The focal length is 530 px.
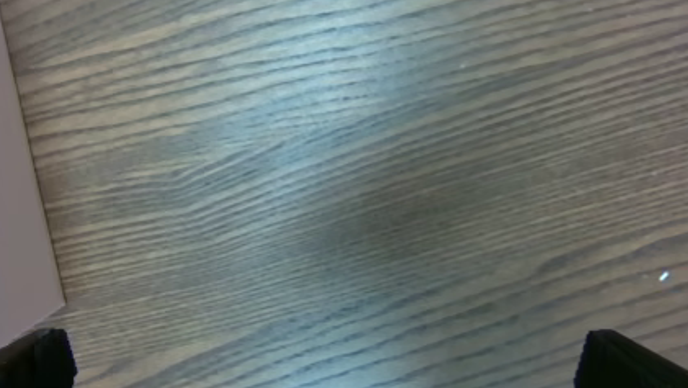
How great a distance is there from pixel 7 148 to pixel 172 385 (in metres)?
0.15

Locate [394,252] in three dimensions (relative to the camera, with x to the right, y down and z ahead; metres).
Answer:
(0.025, 0.029, 0.272)

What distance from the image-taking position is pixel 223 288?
0.28m

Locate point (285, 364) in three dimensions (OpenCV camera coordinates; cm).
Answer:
(-3.1, 8.9, 28.3)

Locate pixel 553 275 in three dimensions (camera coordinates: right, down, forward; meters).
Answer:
(0.104, 0.040, 0.272)

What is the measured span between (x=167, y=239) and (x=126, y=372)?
0.08m

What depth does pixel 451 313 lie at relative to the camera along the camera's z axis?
0.28 meters

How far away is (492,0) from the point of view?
0.25m

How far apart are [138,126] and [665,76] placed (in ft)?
0.85

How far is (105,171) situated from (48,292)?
2.69 inches

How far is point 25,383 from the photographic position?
0.266ft

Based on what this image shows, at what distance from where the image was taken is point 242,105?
0.26 meters

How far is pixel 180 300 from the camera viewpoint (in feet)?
0.92

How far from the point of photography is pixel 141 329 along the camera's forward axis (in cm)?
28.2

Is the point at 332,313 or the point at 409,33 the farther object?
the point at 332,313

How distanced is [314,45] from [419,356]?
0.547 ft

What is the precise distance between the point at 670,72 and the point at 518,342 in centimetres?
15.1

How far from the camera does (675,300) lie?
0.27 meters

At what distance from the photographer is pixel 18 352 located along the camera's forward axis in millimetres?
81
